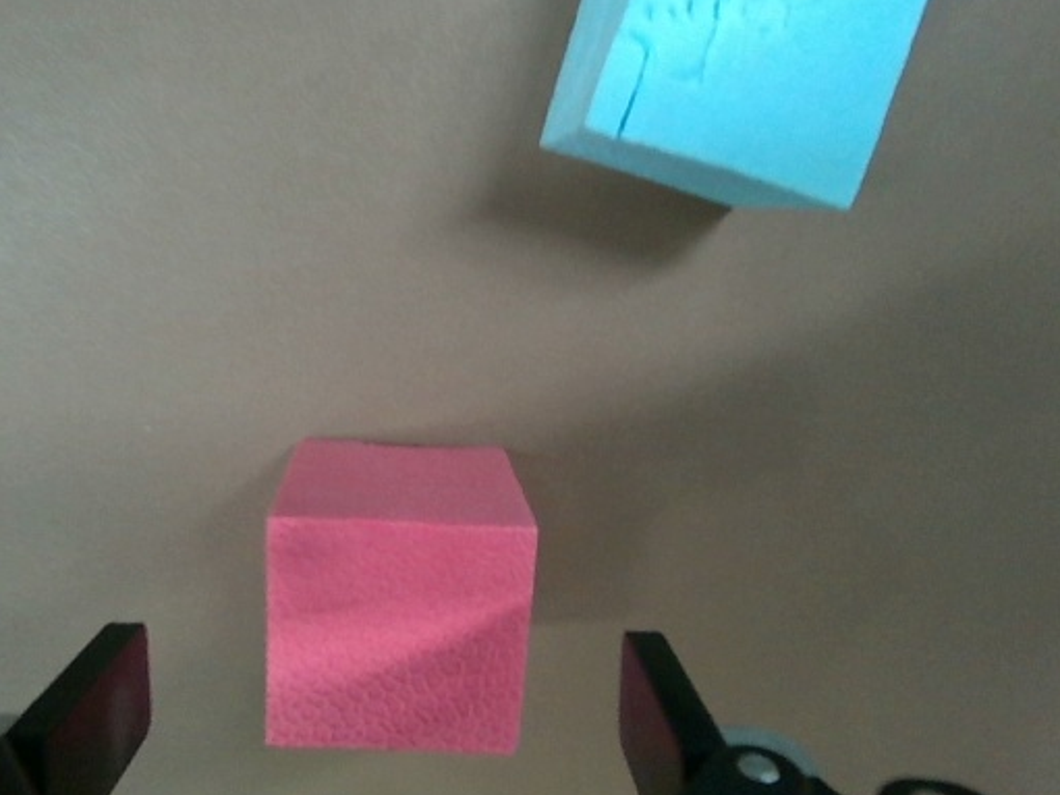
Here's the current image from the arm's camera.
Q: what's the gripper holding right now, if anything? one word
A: nothing
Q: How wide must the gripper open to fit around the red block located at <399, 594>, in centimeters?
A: Approximately 6.0 cm.
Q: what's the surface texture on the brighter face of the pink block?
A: pebbled, leather-like
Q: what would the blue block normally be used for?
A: stacking and building
